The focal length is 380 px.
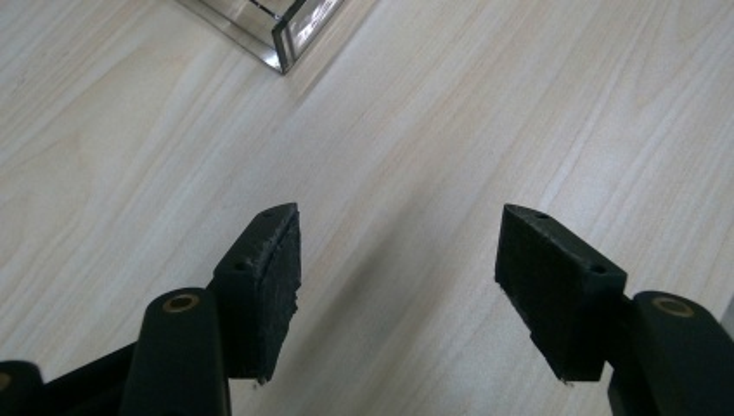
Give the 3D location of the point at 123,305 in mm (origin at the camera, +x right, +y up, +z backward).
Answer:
(-92, -37, -141)

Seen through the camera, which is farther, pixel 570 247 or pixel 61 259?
pixel 61 259

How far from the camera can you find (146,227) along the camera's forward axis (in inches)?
5.71

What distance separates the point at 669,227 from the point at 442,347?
106 millimetres

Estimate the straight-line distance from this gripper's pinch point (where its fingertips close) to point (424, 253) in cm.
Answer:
3.8

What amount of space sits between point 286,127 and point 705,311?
137mm

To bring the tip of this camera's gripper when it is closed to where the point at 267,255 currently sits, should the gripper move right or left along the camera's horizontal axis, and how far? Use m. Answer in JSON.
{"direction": "left", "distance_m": 0.030}

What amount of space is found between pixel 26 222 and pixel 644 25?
0.27m

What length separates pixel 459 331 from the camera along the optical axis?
144mm

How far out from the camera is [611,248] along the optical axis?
151 millimetres

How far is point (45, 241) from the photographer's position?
14.3 centimetres

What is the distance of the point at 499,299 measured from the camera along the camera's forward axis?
0.479 ft

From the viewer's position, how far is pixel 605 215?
0.501 ft

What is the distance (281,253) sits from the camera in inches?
3.28

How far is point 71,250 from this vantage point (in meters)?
0.14

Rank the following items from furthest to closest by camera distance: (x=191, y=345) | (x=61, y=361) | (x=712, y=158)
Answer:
(x=712, y=158)
(x=61, y=361)
(x=191, y=345)

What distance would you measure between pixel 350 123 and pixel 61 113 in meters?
0.12

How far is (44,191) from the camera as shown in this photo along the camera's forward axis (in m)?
0.15

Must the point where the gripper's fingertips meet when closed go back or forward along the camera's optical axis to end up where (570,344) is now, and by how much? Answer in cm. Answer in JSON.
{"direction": "back", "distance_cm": 4.1}

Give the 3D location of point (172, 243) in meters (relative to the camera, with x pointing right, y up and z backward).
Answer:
(-0.075, -0.014, -0.145)

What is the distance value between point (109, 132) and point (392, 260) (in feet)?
0.41

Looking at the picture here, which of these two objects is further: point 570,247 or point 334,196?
point 334,196

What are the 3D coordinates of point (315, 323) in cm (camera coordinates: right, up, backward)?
(-1.9, -4.3, -14.2)

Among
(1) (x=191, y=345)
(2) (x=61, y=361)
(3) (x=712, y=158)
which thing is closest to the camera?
(1) (x=191, y=345)

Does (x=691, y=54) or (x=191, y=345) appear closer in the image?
(x=191, y=345)

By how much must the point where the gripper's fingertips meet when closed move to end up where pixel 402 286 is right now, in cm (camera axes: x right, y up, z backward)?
(0.4, -2.3, -3.2)
